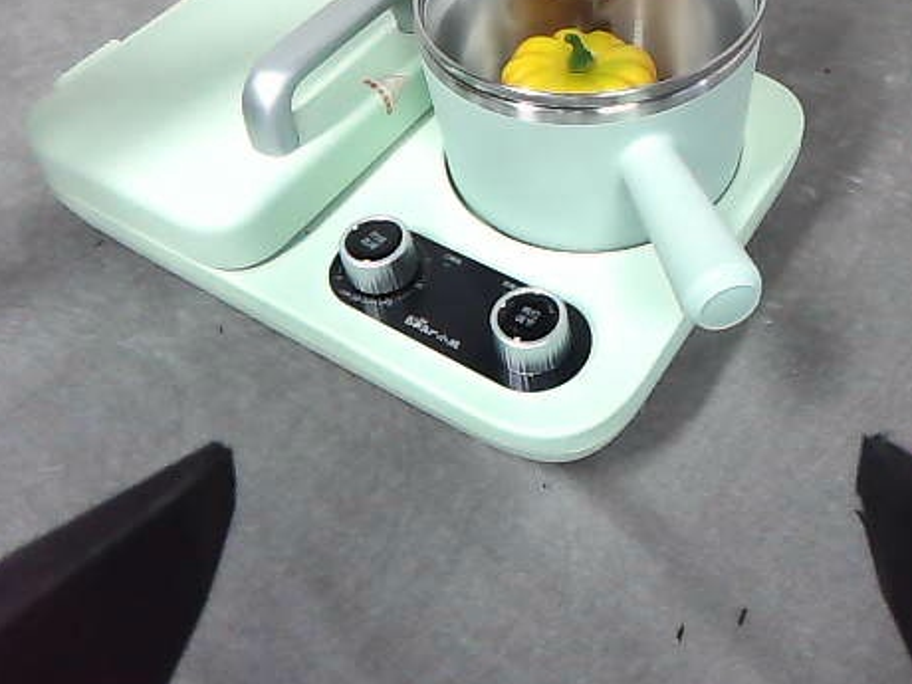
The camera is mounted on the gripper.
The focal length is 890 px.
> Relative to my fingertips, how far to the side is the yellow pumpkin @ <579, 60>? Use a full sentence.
The side-to-side move that centers the gripper on the yellow pumpkin @ <579, 60> is 1.6 centimeters to the right.
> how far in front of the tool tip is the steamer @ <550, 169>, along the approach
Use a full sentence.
For the fingertips to be even with the steamer @ <550, 169>, the arm must advance 26.4 centimeters.
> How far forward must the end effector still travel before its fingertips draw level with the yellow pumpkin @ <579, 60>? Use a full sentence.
Along where the gripper points, the separation between its tips and the yellow pumpkin @ <579, 60> is 32.4 centimeters.
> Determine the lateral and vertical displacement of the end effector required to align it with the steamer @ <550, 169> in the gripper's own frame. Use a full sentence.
To line the gripper up with the steamer @ <550, 169> in its own frame, it should move 0.2 centimeters to the right and 3.1 centimeters down.
